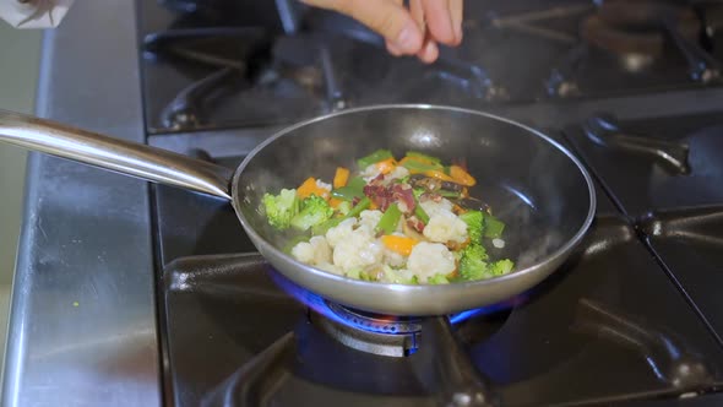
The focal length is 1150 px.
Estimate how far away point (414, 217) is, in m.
0.954
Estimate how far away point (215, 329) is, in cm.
86.6
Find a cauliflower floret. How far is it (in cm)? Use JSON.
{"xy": [358, 253], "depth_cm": 88.8}
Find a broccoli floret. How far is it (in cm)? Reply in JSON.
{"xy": [311, 212], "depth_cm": 96.8}
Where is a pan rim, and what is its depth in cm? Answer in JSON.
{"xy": [413, 287], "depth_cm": 80.4}
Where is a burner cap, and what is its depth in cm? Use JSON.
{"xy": [370, 330], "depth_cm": 87.7}
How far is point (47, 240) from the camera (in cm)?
95.1
